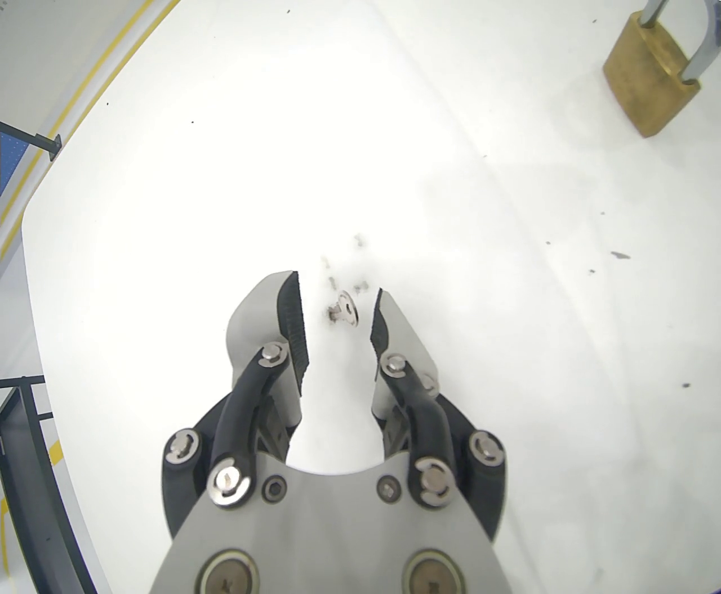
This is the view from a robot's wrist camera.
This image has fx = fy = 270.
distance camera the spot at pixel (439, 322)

about 13.9 centimetres

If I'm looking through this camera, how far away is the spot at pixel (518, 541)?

about 11.8 centimetres

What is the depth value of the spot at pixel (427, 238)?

about 14.5 centimetres

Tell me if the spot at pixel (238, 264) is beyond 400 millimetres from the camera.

no

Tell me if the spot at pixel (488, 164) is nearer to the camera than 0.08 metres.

no

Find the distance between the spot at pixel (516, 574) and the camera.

about 11.7 centimetres

